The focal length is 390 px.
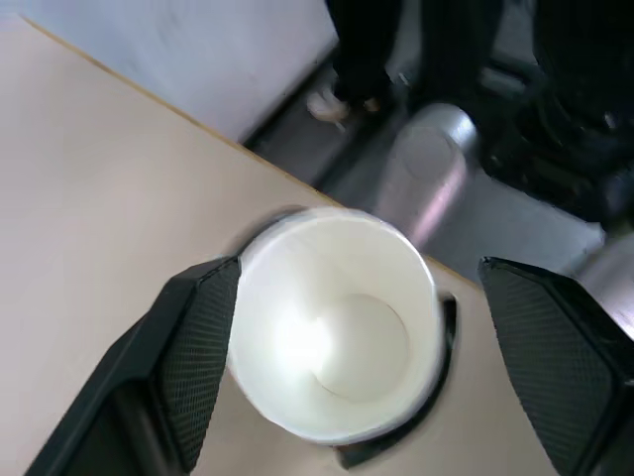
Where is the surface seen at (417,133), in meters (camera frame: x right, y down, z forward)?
(0.099, -0.109, 0.391)

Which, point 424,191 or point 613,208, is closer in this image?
point 613,208

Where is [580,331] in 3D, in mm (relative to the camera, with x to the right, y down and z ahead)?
(45, 15, 66)

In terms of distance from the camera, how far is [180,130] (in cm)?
35.2

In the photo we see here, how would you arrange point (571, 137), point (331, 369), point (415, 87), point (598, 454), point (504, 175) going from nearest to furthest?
point (598, 454)
point (331, 369)
point (571, 137)
point (504, 175)
point (415, 87)

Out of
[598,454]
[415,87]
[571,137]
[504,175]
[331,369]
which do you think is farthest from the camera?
[415,87]

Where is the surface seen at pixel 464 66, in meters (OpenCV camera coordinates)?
(0.326, -0.393, 0.867)

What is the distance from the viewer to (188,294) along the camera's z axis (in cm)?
7.2

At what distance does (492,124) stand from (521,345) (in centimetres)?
32.1

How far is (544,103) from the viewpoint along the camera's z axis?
290 millimetres

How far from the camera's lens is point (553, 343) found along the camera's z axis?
0.240ft

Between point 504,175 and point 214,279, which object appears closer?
point 214,279

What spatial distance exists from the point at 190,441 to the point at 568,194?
34.5 cm

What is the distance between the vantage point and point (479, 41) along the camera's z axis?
33.27 inches

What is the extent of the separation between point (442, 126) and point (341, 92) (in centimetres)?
82.8

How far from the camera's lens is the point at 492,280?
0.328 ft

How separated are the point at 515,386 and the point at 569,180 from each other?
0.926 feet

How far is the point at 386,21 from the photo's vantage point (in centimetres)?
92.2

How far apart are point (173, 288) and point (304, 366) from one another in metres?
0.149

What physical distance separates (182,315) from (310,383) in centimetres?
15.1

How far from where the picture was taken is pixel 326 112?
3.817 feet

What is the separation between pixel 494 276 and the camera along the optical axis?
0.099 meters

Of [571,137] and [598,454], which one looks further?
[571,137]
